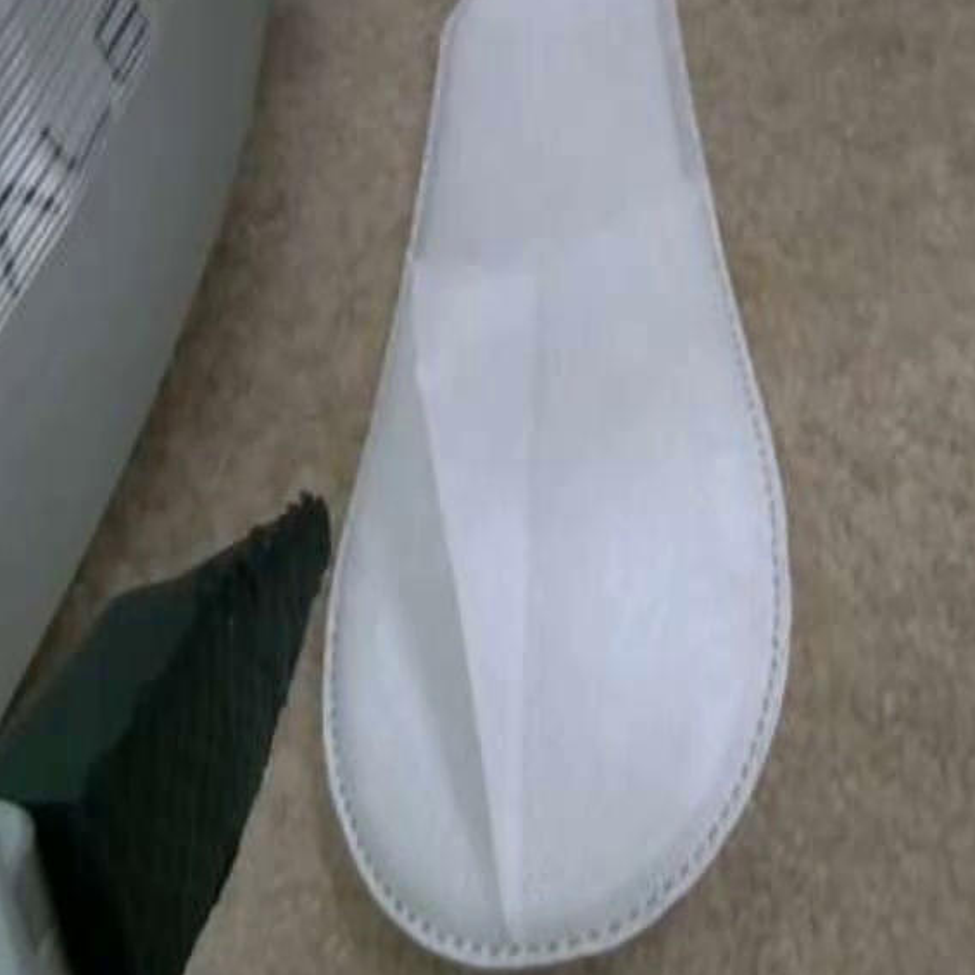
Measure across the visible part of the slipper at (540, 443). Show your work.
Real size ≈ 10.4 cm
Edge pixels: (370, 433), (773, 457)
Apparent size = √((773 − 370)² + (457 − 433)²) = 404 px
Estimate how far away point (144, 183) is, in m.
0.212
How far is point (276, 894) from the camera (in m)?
0.182
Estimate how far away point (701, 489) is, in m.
0.193
